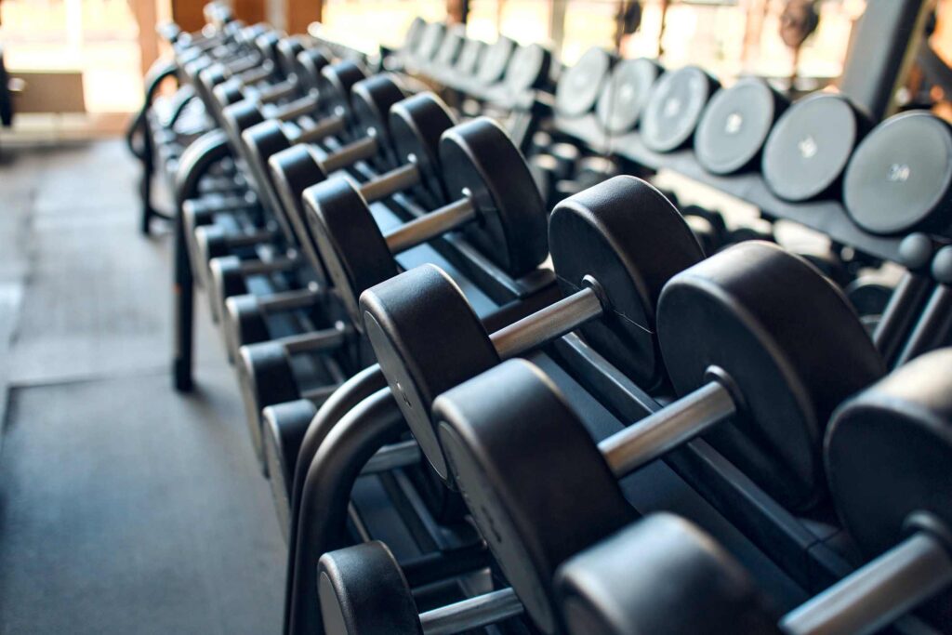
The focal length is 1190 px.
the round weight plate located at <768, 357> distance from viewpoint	78.2 cm
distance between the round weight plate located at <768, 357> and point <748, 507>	12.8 cm
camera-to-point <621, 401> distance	97.3 cm
